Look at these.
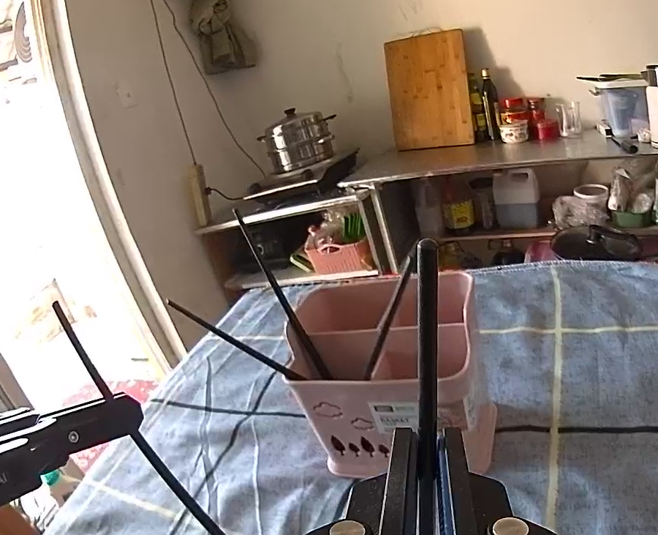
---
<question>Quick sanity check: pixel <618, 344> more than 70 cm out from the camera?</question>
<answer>no</answer>
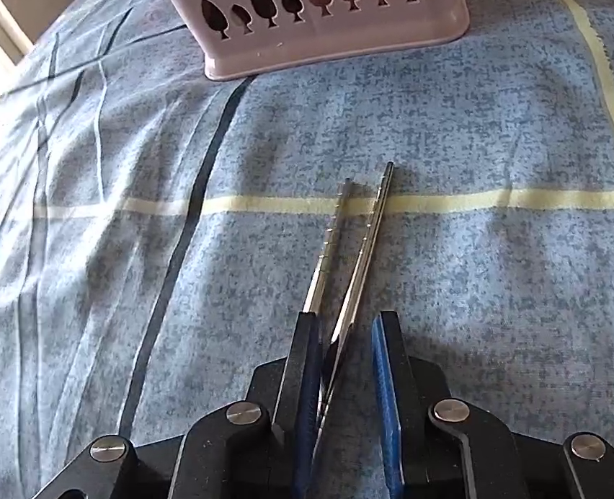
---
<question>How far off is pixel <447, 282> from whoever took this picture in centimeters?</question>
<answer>12.7 cm</answer>
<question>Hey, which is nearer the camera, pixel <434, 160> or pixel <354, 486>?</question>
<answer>pixel <354, 486></answer>
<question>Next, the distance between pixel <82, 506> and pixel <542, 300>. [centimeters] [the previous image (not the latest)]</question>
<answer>62.6 cm</answer>
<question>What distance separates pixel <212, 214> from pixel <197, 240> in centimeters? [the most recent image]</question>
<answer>1.2 cm</answer>
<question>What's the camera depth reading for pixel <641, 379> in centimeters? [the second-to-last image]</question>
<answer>33.2 cm</answer>
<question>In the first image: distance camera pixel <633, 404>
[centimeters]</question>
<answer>31.2 cm</answer>
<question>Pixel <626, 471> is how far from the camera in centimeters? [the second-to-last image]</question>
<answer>25.6 cm</answer>
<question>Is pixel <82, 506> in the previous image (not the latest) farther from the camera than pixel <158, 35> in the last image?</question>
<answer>yes</answer>
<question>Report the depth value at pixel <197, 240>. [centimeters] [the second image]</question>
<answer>17.0 cm</answer>
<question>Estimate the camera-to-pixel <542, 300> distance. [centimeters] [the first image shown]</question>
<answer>51.0 cm</answer>
